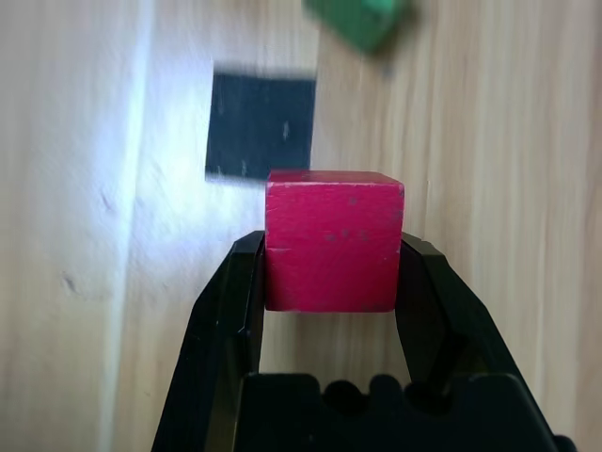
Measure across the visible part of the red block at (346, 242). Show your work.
True span ≈ 4.0 cm
Edge pixels: (265, 242), (400, 242)
Apparent span = 400 - 265 = 135 px
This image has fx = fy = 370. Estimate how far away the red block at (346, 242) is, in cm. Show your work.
Depth = focal length · true span / apparent span = 370 · 4.0 / 135 = 11.0 cm
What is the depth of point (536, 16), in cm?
18.8
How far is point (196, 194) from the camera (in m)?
0.176
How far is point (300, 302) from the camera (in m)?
0.115
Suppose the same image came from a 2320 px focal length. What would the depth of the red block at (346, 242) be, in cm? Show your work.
Depth = focal length · true span / apparent span = 2320 · 4.0 / 135 = 68.7 cm
